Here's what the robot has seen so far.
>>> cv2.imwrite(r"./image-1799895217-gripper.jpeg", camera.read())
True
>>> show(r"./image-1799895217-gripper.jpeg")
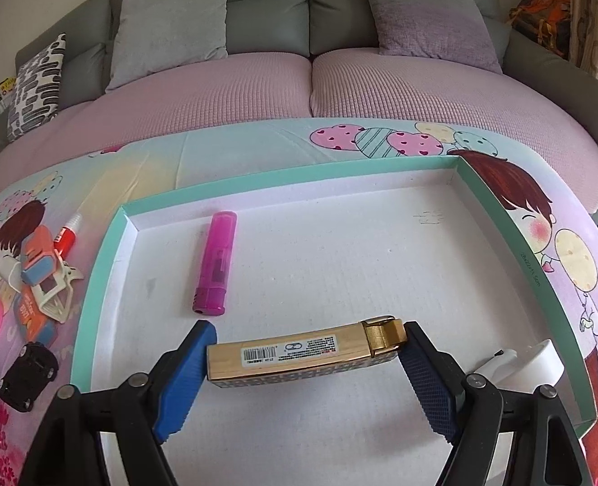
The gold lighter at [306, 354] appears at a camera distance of 10cm.
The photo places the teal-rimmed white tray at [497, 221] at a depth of 17cm.
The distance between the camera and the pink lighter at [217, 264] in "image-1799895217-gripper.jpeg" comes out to 17cm.
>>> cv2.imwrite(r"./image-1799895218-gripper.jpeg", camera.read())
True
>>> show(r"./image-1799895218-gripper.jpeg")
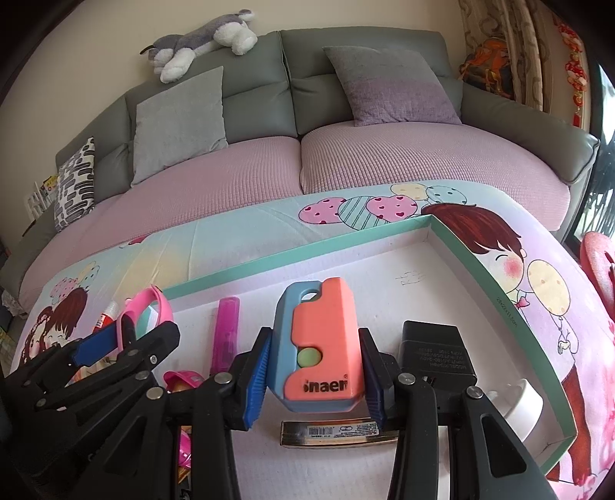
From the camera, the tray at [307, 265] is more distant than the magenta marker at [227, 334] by 3cm.
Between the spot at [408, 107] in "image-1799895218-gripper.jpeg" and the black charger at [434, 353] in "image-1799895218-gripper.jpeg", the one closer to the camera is the black charger at [434, 353] in "image-1799895218-gripper.jpeg".
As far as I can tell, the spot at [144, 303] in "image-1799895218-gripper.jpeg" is 15cm from the camera.
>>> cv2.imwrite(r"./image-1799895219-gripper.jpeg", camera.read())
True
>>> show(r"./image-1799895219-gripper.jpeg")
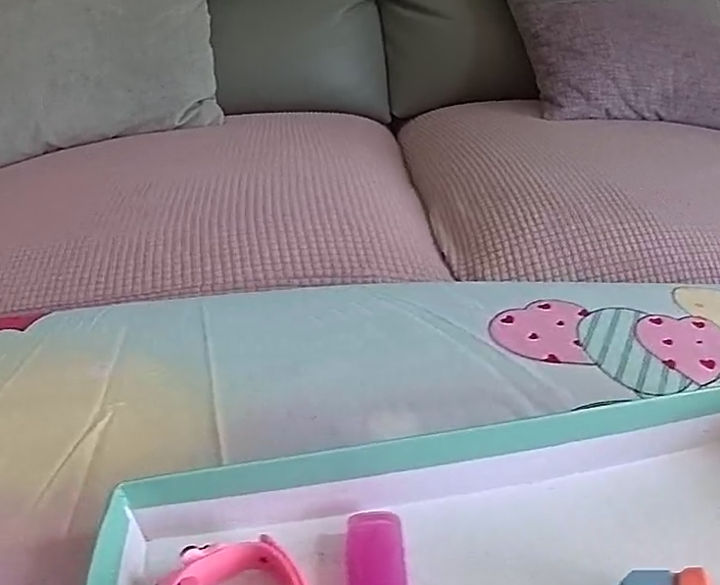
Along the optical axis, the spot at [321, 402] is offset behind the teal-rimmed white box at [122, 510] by 8cm.
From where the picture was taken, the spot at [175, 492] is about 19cm away.
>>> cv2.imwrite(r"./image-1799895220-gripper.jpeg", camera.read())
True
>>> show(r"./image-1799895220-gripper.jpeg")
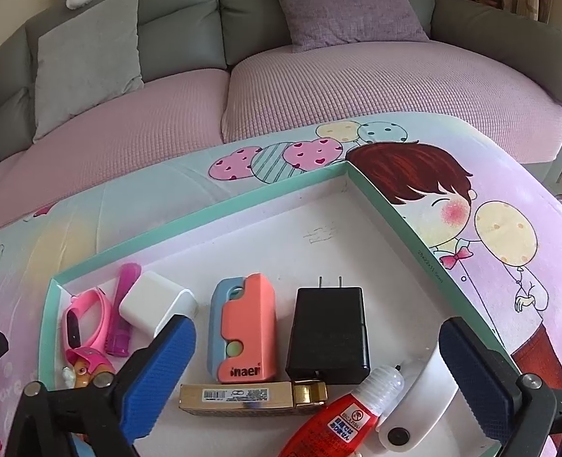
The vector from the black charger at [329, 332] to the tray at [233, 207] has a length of 13cm.
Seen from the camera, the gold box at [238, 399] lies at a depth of 13cm.
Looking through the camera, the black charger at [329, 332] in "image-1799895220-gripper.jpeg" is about 14cm away.
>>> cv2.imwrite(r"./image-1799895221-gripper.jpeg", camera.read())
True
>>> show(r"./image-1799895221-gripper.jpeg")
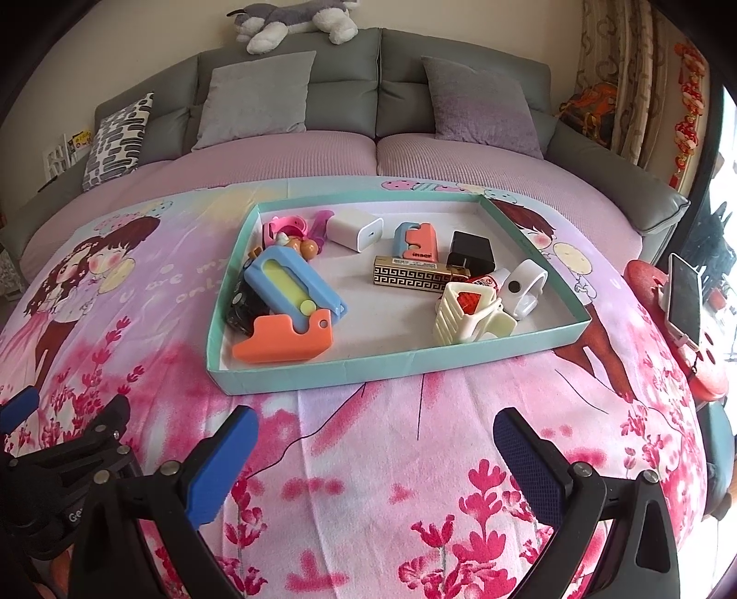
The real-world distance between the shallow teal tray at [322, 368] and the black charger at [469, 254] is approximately 16cm.
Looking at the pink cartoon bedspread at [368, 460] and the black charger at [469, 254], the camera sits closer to the pink cartoon bedspread.
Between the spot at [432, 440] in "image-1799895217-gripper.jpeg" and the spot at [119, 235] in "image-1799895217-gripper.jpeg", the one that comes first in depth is the spot at [432, 440] in "image-1799895217-gripper.jpeg".
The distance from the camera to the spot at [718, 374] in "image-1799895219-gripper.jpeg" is 27cm.
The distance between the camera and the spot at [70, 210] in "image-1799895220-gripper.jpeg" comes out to 33cm.
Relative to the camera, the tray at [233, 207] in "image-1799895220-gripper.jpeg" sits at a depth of 23cm.
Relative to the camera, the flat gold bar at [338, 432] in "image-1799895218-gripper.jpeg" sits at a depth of 10cm.
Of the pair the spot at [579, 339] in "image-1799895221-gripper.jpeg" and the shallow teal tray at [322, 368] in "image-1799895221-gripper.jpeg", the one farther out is the spot at [579, 339] in "image-1799895221-gripper.jpeg".
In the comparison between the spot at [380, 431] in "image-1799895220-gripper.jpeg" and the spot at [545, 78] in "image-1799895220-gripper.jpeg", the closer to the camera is the spot at [380, 431] in "image-1799895220-gripper.jpeg".
